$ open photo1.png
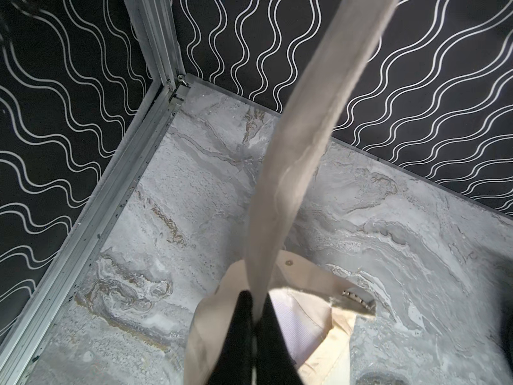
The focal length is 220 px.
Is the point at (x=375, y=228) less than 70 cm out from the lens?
Yes
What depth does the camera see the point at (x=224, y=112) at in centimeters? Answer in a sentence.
The point at (x=224, y=112) appears at a camera distance of 37.4 cm.
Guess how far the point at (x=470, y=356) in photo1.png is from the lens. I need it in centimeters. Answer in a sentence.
The estimated depth of the point at (x=470, y=356) in photo1.png from the camera is 33.8 cm.
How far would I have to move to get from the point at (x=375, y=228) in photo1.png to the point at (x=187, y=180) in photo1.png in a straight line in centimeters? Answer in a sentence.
Taking depth into account, the point at (x=375, y=228) in photo1.png and the point at (x=187, y=180) in photo1.png are 32.0 cm apart.
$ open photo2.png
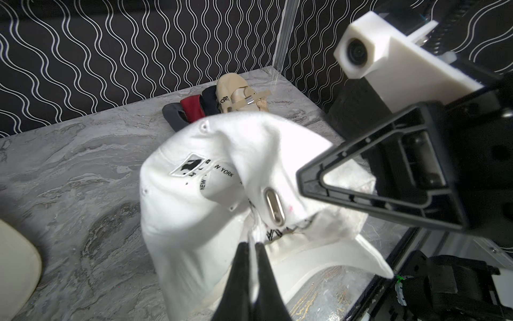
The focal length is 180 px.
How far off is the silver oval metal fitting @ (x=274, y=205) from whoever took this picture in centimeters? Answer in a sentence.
The z-distance from the camera to the silver oval metal fitting @ (x=274, y=205) is 11.9 cm.
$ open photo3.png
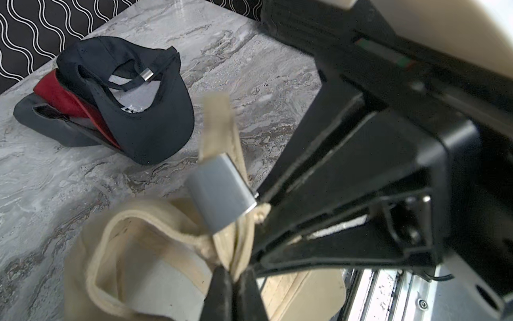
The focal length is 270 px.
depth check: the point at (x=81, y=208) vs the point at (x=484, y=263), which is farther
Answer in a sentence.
Of the point at (x=81, y=208) and the point at (x=484, y=263), the one farther from the camera is the point at (x=81, y=208).
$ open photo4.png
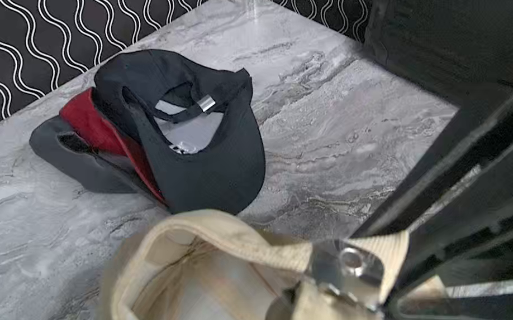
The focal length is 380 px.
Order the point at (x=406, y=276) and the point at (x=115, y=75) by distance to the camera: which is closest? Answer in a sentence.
Checking the point at (x=406, y=276) against the point at (x=115, y=75), the one with less depth is the point at (x=406, y=276).
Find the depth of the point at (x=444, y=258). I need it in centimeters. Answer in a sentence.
The point at (x=444, y=258) lies at roughly 10.5 cm from the camera.
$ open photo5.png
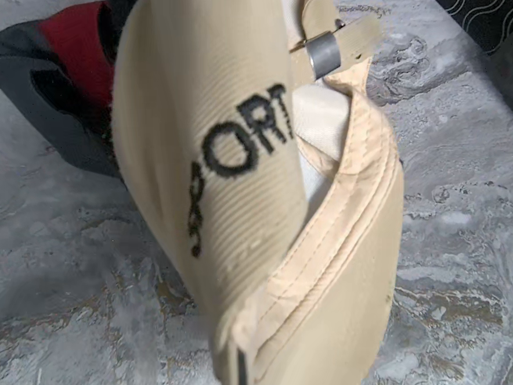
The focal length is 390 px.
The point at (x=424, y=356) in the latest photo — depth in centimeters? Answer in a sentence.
The scene depth at the point at (x=424, y=356) in the latest photo is 33.4 cm.
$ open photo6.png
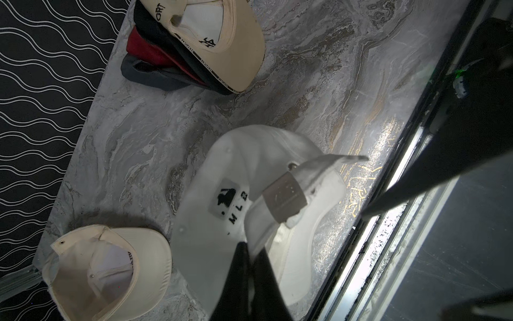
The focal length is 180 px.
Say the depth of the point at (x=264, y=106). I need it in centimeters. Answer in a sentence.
The point at (x=264, y=106) lies at roughly 38.2 cm from the camera.
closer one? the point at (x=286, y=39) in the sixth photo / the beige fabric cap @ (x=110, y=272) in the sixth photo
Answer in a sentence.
From the camera's viewpoint, the closer of the point at (x=286, y=39) in the sixth photo and the beige fabric cap @ (x=110, y=272) in the sixth photo is the point at (x=286, y=39) in the sixth photo.
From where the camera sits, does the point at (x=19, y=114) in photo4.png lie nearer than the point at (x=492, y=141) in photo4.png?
No
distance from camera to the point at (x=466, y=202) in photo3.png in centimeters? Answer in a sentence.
Along the camera's viewing axis, the point at (x=466, y=202) in photo3.png is 10.1 cm out.
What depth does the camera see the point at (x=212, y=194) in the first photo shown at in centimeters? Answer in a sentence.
The scene depth at the point at (x=212, y=194) in the first photo shown is 33.3 cm.
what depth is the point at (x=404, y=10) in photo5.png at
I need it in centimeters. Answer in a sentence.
The distance between the lens and the point at (x=404, y=10) in photo5.png is 50.7 cm.
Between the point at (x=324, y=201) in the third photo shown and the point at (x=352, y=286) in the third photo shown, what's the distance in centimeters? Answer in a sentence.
The distance from the point at (x=324, y=201) in the third photo shown to the point at (x=352, y=286) in the third photo shown is 34.0 cm.
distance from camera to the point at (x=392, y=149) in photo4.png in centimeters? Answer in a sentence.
The point at (x=392, y=149) in photo4.png is at a depth of 52.3 cm.
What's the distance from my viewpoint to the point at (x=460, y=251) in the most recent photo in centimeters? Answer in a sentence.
Relative to the camera, the point at (x=460, y=251) in the most recent photo sits at a depth of 30.4 cm.
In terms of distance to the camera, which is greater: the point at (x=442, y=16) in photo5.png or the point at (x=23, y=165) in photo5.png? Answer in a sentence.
From the camera's viewpoint, the farther of the point at (x=442, y=16) in photo5.png and the point at (x=23, y=165) in photo5.png is the point at (x=442, y=16) in photo5.png.
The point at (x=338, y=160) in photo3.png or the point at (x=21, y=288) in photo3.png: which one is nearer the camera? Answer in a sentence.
The nearer to the camera, of the point at (x=338, y=160) in photo3.png and the point at (x=21, y=288) in photo3.png, is the point at (x=338, y=160) in photo3.png.
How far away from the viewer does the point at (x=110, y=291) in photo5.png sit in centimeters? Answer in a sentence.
The picture puts the point at (x=110, y=291) in photo5.png at a depth of 30.1 cm.
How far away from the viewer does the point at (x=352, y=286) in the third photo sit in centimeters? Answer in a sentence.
The range from the camera to the point at (x=352, y=286) in the third photo is 38.8 cm.
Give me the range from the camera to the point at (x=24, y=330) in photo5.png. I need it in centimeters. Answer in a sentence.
The point at (x=24, y=330) in photo5.png lies at roughly 27.8 cm from the camera.
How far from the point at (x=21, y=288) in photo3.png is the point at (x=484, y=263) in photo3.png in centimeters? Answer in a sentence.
The direct distance between the point at (x=484, y=263) in photo3.png and the point at (x=21, y=288) in photo3.png works out to 47.9 cm.
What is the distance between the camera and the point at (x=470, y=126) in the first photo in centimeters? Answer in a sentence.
The estimated depth of the point at (x=470, y=126) in the first photo from the camera is 30.8 cm.
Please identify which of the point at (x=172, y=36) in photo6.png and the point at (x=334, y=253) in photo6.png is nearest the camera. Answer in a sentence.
Looking at the point at (x=172, y=36) in photo6.png and the point at (x=334, y=253) in photo6.png, the camera sits closer to the point at (x=172, y=36) in photo6.png.
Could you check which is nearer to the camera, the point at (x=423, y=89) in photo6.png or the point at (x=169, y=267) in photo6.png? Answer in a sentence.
Comparing how far the point at (x=423, y=89) in photo6.png and the point at (x=169, y=267) in photo6.png are from the camera, the nearer is the point at (x=423, y=89) in photo6.png.
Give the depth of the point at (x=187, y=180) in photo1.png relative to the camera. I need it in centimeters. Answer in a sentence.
The point at (x=187, y=180) in photo1.png appears at a camera distance of 33.3 cm.
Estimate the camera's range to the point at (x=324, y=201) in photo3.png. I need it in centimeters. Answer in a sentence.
Looking through the camera, the point at (x=324, y=201) in photo3.png is about 9.8 cm away.
